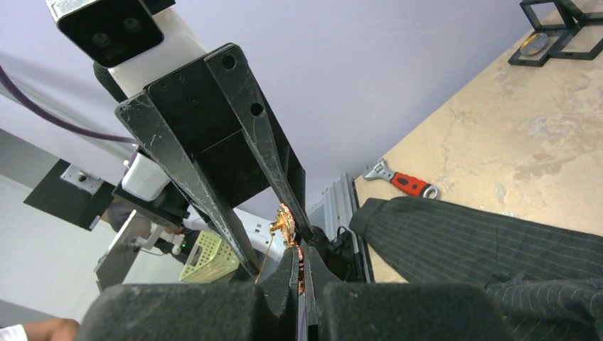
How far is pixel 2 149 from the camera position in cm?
250.7

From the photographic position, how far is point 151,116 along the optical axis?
0.589 feet

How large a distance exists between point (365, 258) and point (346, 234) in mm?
81

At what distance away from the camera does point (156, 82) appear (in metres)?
0.18

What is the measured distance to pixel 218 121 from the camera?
206mm

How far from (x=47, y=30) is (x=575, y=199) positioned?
952 millimetres

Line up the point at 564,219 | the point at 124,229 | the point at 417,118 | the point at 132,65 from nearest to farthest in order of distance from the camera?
the point at 132,65, the point at 564,219, the point at 417,118, the point at 124,229

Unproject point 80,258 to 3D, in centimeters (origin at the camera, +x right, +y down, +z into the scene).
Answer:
(-185.8, 69.5, 250.3)

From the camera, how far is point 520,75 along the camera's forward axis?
1.805 ft

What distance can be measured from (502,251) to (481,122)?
0.853ft

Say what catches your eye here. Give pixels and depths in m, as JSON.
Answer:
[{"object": "garment", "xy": [498, 241], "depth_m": 0.420}]

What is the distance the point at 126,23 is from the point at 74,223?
4.027ft

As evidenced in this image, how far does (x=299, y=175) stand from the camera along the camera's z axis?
222 mm

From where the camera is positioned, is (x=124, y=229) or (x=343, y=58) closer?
(x=343, y=58)

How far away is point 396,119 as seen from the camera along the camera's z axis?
739mm

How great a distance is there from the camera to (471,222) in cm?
46.8

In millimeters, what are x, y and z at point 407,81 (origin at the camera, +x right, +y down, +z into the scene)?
(221, -205, 678)

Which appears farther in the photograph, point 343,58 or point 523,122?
point 343,58
